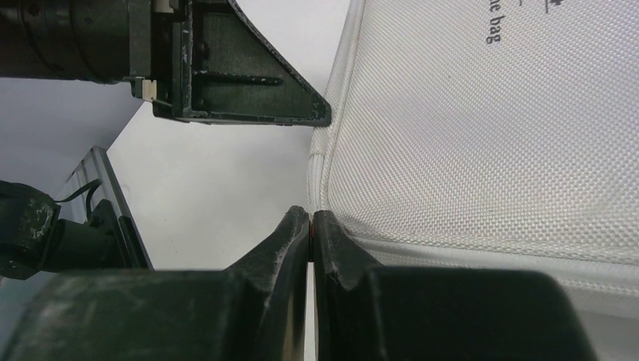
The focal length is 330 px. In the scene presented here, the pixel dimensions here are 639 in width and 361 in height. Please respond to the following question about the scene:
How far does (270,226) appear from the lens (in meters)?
0.30

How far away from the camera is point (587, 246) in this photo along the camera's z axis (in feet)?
0.34

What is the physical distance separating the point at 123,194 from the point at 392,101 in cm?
46.4

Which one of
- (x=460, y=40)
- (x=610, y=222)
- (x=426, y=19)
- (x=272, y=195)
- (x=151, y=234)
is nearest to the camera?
(x=610, y=222)

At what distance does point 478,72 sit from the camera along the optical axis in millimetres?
147

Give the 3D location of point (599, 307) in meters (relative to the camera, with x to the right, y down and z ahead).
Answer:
(0.105, 0.048, 0.119)

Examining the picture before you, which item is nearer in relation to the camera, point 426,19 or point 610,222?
point 610,222

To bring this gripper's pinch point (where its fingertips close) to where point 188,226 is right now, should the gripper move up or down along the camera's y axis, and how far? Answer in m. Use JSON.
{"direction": "down", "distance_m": 0.035}

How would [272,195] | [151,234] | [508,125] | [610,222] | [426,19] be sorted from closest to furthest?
[610,222], [508,125], [426,19], [272,195], [151,234]

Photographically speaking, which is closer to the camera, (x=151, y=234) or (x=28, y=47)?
(x=28, y=47)

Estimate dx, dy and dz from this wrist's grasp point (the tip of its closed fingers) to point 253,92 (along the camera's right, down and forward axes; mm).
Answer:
(-35, -69, 41)

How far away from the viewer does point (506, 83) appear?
0.14 m

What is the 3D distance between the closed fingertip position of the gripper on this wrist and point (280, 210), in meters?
0.15

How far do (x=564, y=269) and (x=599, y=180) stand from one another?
0.03 metres

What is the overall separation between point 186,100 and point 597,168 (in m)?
0.18

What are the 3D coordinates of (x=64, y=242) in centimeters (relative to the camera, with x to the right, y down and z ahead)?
(-29.7, 7.5, 37.7)

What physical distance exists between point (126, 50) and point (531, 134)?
0.660 feet

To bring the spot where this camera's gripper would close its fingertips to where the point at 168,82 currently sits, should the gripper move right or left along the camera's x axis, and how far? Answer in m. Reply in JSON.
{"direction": "left", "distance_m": 0.079}

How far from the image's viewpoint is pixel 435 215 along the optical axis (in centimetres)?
13.0

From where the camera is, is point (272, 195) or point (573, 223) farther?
point (272, 195)

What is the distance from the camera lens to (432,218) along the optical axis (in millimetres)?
130

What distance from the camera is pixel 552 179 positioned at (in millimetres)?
114

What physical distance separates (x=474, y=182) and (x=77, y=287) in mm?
128

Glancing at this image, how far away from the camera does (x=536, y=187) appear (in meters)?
0.12

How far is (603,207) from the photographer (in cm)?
10.3

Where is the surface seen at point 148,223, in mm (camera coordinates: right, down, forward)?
(-214, 57, 412)

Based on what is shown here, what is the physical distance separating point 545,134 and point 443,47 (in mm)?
69
